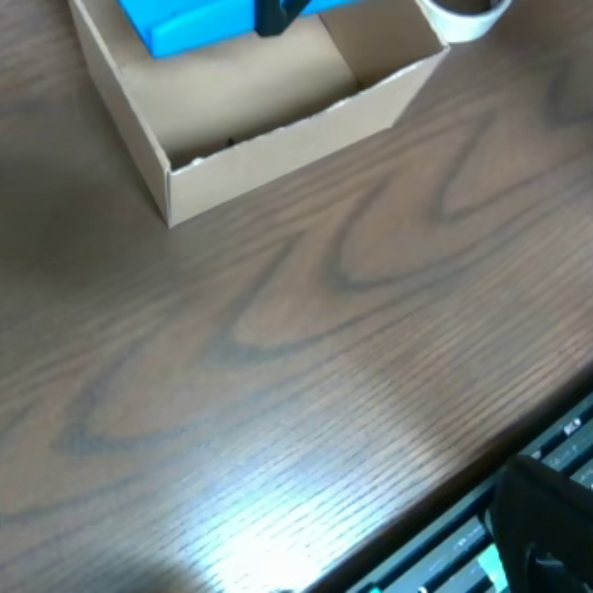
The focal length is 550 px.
### Quick one, camera's view: which side of the tape roll located at (460, 27) is farther from the gripper, right or left?
right

### Which side of centre, left or right, is the only one the tape roll located at (460, 27) is present in?
right

